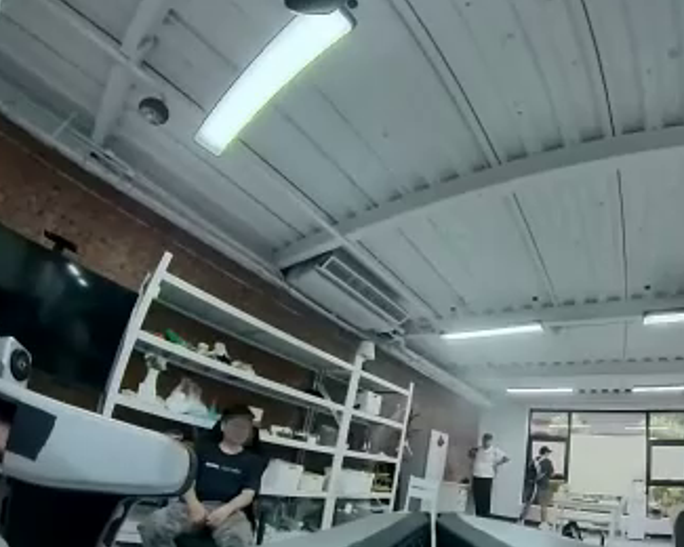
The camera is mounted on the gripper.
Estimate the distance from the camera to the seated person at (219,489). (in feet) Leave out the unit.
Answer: 5.4
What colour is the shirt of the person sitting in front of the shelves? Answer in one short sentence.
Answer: The shirt is black.
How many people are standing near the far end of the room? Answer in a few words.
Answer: Two people.
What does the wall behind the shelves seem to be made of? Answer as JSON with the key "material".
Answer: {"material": "brick"}
